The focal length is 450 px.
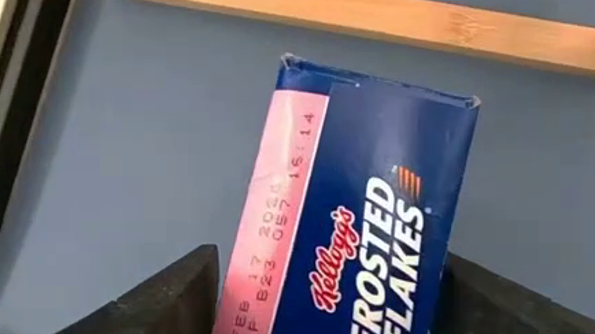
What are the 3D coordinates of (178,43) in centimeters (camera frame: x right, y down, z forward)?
(-6.1, -6.3, 22.7)

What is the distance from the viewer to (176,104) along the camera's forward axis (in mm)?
223

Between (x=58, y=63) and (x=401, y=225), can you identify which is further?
(x=58, y=63)

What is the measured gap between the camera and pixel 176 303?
0.238 ft

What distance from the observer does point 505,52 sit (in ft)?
0.69

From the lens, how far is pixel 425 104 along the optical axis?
88 millimetres

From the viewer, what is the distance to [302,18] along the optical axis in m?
0.22

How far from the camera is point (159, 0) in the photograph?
22.7 centimetres

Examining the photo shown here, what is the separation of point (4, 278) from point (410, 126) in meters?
0.22

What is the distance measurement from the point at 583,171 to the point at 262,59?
160mm

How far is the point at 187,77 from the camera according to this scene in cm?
22.5

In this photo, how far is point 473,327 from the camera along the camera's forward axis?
3.16 inches

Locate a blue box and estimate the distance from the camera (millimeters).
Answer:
(344, 277), 84 millimeters

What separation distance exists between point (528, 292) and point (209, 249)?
6.5 centimetres

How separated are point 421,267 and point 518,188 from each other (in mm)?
148

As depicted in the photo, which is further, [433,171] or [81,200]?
[81,200]

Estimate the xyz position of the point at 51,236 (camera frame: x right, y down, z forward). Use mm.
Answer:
(-125, 35, 219)
